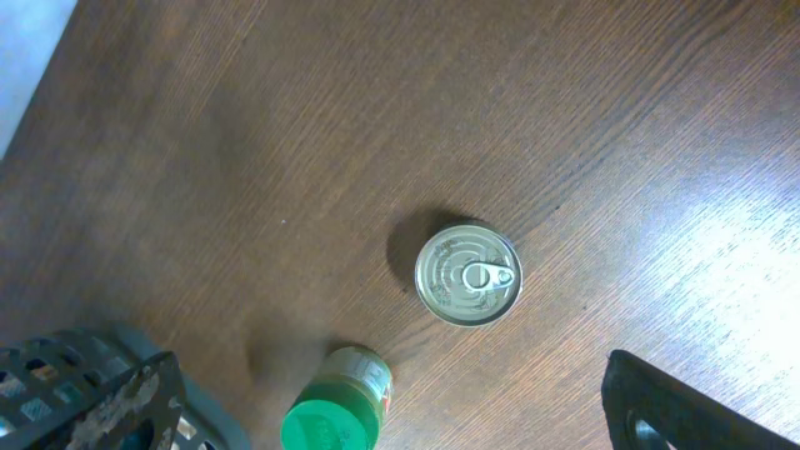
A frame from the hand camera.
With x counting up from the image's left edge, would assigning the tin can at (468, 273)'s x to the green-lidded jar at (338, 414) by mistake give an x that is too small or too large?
too large

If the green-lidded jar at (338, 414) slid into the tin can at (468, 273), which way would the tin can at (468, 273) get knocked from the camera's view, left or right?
right

